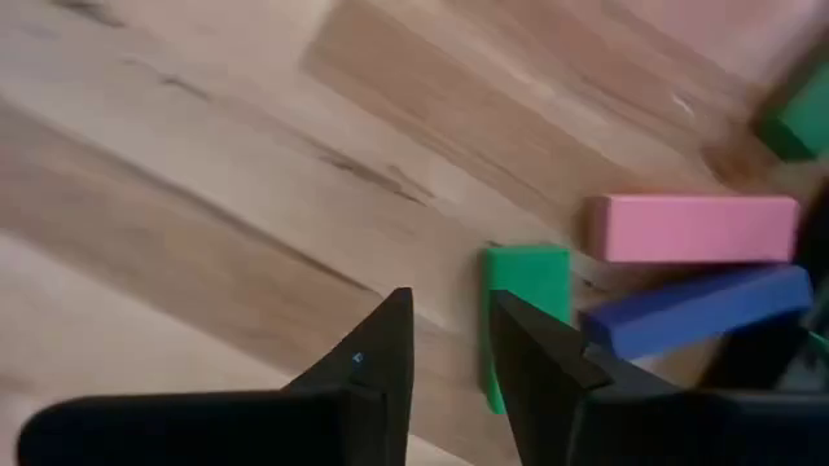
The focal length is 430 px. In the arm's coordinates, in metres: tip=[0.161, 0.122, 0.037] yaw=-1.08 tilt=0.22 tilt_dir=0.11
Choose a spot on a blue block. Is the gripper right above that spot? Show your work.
Blue block: pixel (694, 311)
Where the gripper would land: (441, 263)
Error right in the picture ~ 0.089 m
Error up in the picture ~ -0.014 m
Picture right, in the arm's axes = (cos(yaw), sin(yaw)) = (cos(-1.08), sin(-1.08)) = (0.471, -0.882)
Picture up, in the arm's axes = (-sin(yaw), cos(yaw)) = (0.882, 0.471)
Move = error right * picture right + error up * picture up = 0.089 * (0.471, -0.882) + (-0.014) * (0.882, 0.471) = (0.030, -0.085) m
Goal = tip + move = (0.161, 0.122) + (0.030, -0.085) = (0.191, 0.037) m
Length of the move = sqrt(0.030**2 + (-0.085)**2) = 0.090 m
Lined up (within 0.02 m)? 0.090 >= 0.02, so no
